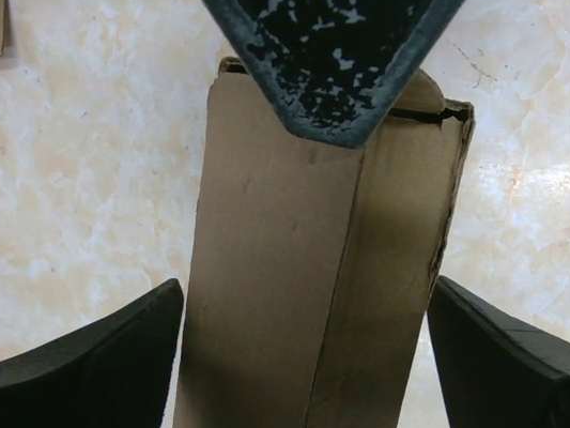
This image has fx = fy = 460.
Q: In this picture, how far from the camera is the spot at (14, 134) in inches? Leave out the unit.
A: 14.4
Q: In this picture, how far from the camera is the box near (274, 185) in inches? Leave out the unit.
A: 4.0
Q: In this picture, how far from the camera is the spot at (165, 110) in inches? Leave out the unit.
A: 12.8
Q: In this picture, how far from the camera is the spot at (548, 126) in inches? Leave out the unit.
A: 10.1
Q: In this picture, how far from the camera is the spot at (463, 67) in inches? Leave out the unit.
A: 10.4
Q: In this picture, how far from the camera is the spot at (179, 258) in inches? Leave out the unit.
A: 13.5
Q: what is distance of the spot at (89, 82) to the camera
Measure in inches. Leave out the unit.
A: 13.3
